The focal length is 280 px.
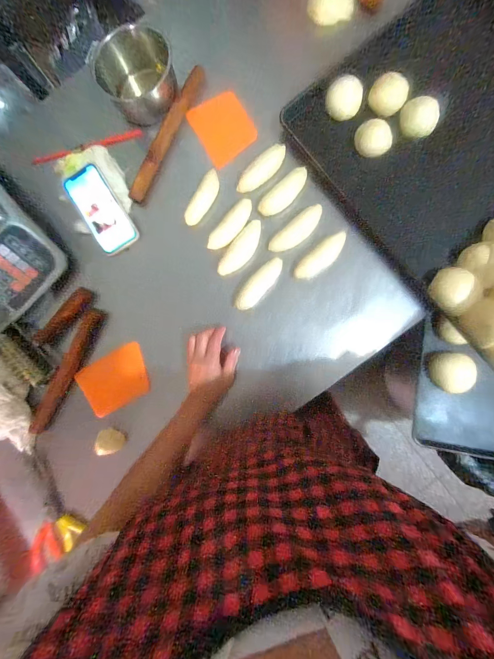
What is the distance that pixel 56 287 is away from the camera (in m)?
0.529

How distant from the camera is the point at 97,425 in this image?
0.506 metres

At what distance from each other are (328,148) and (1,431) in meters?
0.783

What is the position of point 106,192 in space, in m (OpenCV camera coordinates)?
(-0.252, -0.246, 0.505)

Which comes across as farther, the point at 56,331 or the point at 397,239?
the point at 56,331

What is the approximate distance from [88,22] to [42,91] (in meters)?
0.330

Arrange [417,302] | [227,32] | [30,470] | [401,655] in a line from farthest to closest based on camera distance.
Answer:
[227,32] → [30,470] → [417,302] → [401,655]

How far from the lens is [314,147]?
498mm

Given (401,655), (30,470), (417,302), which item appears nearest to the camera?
(401,655)

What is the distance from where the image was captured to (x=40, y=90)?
1.149 metres

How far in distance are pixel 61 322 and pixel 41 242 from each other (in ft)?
0.479

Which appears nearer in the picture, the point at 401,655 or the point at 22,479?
the point at 401,655

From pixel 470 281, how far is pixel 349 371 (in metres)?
0.223

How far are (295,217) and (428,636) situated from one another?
19.72 inches

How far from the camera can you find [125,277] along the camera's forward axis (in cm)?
52.4

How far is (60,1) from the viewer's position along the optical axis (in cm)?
104.1

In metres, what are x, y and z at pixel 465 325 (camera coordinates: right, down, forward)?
(0.339, -0.006, 0.435)

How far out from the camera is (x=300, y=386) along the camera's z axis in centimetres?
47.3

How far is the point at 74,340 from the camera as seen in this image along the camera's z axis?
20.42 inches

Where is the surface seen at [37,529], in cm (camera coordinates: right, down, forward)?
(-37.4, 35.6, 50.0)

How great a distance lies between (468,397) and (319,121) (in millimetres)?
683

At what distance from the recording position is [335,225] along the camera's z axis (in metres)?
0.481
